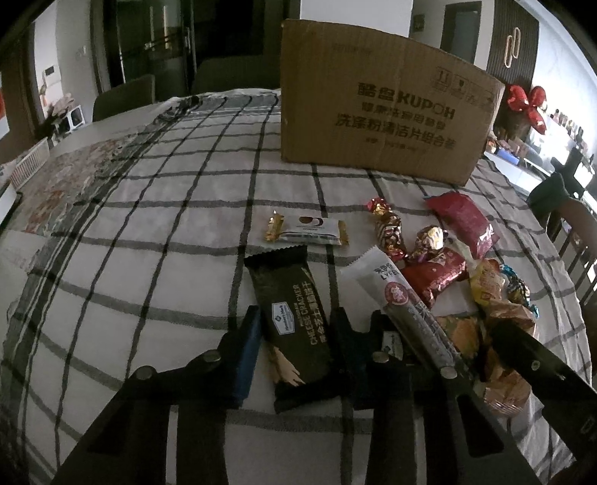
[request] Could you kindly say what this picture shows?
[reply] It shows a gripper over a cloth-covered table with packaged snacks and a cardboard box on it.
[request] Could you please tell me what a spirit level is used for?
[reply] A spirit level is used to check whether a surface is perfectly horizontal or vertical.
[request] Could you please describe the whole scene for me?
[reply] A table with a black-and-white checked cloth holds an assortment of wrapped snacks and sweets, with a brown cardboard box standing behind them. Dark gripper jaws reach in from the bottom of the view, on either side of a dark packet. Chairs and parts of a room can be seen in the background.
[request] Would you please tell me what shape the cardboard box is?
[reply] The cardboard box is rectangular.
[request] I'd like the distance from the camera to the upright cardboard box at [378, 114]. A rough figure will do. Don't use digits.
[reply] Eighteen centimetres
